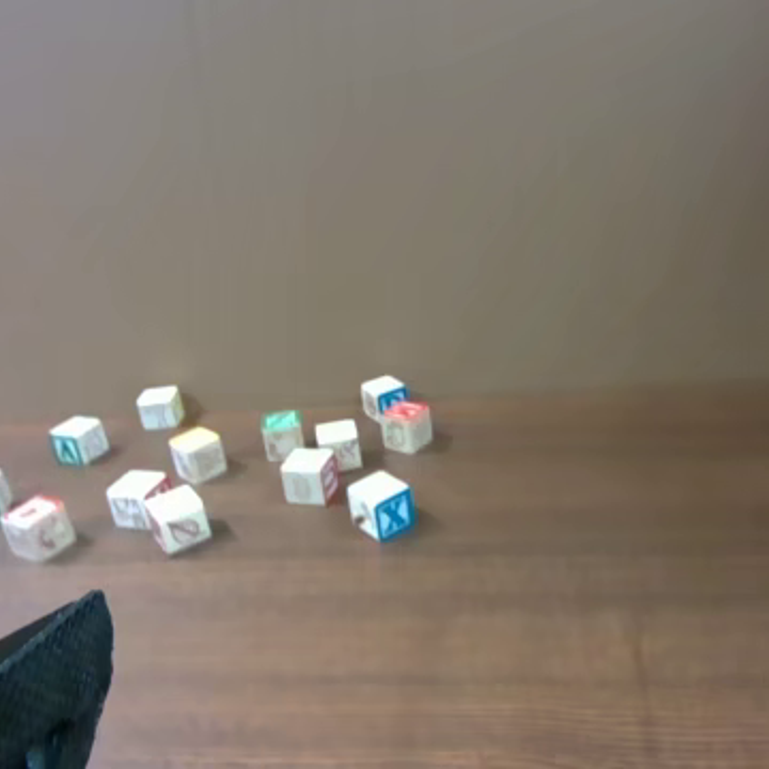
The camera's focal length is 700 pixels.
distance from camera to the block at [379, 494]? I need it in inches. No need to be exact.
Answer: about 18 inches
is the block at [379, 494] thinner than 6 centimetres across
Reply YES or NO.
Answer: YES
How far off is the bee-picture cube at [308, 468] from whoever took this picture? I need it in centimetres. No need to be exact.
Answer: about 49 centimetres
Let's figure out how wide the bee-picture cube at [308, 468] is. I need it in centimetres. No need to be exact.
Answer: about 4 centimetres
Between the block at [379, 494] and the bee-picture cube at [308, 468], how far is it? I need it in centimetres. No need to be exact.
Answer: about 7 centimetres
